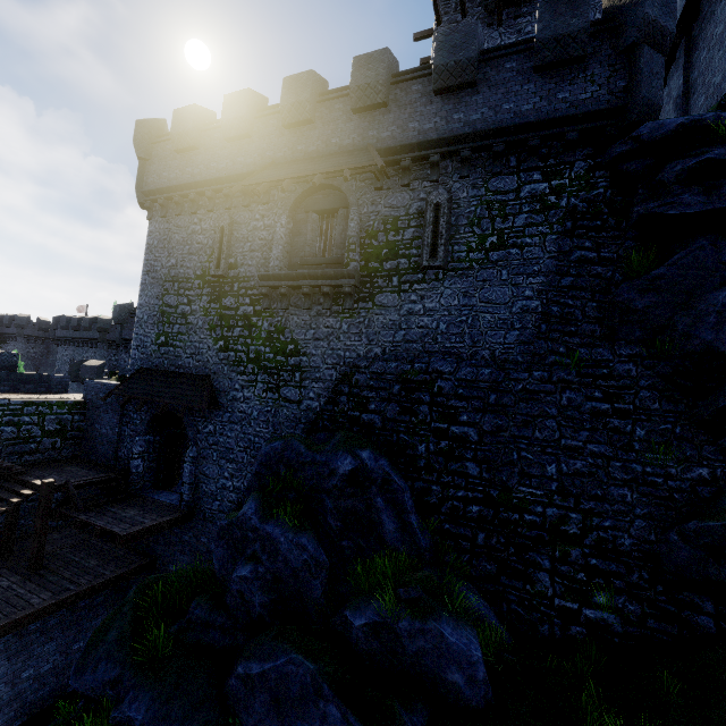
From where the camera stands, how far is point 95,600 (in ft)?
45.3

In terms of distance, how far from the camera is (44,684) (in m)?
12.4

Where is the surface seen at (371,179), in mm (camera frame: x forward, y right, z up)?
(13242, 310, 6683)

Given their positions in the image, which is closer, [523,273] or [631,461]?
[631,461]

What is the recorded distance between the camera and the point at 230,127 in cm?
1516

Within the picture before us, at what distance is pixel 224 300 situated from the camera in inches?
608

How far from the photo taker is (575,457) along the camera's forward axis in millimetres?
9430

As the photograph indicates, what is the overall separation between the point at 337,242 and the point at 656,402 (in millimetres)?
11108

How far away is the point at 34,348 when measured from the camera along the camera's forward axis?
5772cm

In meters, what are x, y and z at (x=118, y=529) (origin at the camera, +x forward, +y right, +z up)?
(12.52, -8.43, -5.73)

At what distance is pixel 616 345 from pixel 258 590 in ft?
35.7

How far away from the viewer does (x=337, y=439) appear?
1048 cm

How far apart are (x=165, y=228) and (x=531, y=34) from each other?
1955cm

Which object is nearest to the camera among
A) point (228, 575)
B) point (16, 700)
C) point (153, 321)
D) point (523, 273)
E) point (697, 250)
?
point (697, 250)

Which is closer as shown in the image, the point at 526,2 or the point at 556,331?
the point at 556,331

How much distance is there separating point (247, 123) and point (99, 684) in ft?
61.2

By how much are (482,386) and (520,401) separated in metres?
1.08

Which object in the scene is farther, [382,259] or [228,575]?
[382,259]

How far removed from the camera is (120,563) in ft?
47.9

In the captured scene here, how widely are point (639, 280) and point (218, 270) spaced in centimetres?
1478

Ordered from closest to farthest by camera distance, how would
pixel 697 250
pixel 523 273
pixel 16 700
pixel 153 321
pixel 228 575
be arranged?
pixel 697 250, pixel 228 575, pixel 523 273, pixel 16 700, pixel 153 321

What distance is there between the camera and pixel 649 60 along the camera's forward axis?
9719 mm

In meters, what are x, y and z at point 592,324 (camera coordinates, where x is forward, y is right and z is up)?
(9.91, 6.27, 1.04)
